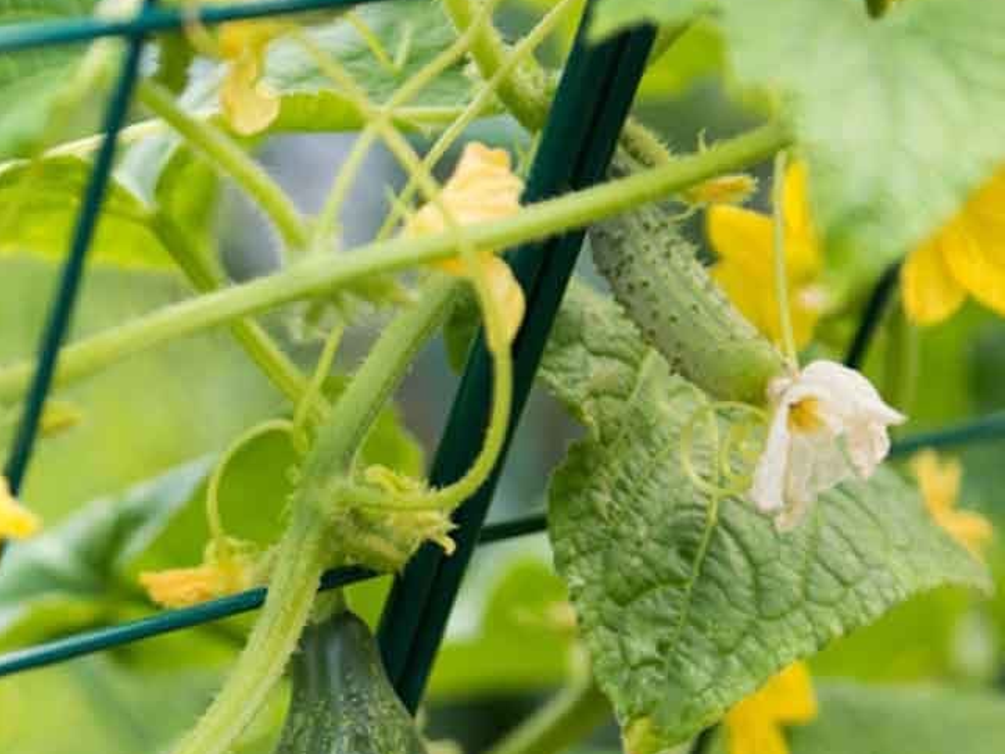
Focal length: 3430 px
How wide is the large green leaf at <706, 551> where the fingers would close on it (cm)?
7.3 centimetres
I want to know how far the large green leaf at <706, 551> is from the camera. In cm, please.
65.1 centimetres
